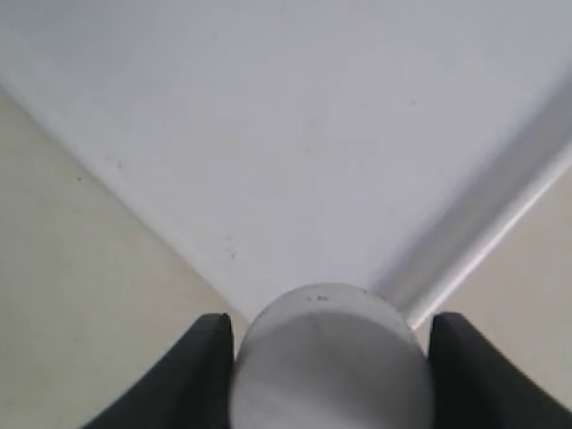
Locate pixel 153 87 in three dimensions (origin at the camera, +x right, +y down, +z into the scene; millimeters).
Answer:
(-55, -53, 253)

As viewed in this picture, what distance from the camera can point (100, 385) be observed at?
0.270 m

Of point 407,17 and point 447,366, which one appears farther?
point 407,17

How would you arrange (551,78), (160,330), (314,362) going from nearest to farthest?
(314,362) < (551,78) < (160,330)

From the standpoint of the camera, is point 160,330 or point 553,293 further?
point 160,330

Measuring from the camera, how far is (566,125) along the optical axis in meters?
0.233

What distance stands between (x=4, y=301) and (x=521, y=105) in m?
0.232

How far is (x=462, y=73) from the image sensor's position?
0.773ft

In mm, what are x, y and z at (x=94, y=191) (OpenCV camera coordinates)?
(-80, -10, 261)

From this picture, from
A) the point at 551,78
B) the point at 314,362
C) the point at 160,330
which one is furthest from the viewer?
the point at 160,330

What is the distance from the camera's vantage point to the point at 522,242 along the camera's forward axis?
24.0 centimetres

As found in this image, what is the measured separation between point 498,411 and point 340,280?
170 mm

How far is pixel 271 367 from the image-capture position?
0.099 meters

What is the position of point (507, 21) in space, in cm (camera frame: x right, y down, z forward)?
(8.8, -7.6, 23.2)

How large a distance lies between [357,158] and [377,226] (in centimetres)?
2.9

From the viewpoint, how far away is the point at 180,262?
0.853ft

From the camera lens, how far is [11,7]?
0.844 ft

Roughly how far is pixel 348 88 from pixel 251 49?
4.3 centimetres

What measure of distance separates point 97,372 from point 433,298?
147mm

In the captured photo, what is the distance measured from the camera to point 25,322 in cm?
27.2

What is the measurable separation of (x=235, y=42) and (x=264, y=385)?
0.594 feet

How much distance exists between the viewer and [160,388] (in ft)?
0.289

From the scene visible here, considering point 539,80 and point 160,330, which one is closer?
point 539,80
